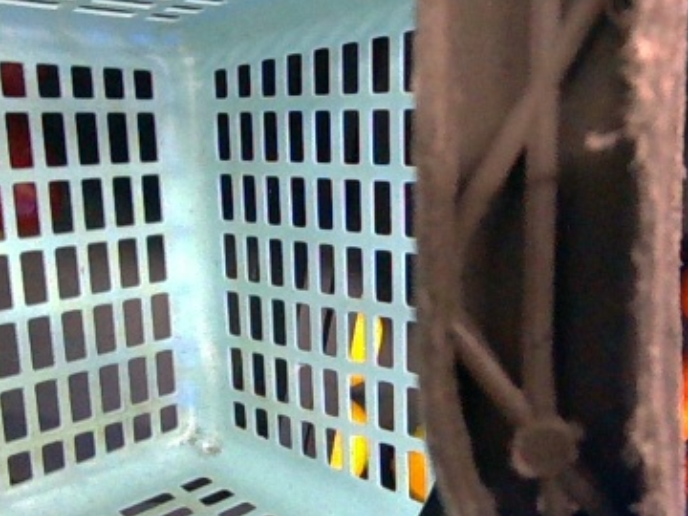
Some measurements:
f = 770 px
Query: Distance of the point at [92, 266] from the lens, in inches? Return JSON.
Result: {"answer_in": 13.3}
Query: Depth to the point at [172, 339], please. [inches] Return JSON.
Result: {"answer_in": 14.3}
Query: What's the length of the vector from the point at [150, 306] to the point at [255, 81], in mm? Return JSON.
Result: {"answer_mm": 111}
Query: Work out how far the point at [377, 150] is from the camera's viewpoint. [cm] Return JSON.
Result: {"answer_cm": 28.7}
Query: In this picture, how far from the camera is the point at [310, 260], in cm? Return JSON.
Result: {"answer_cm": 32.4}
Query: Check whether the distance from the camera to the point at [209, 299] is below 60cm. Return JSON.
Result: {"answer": true}
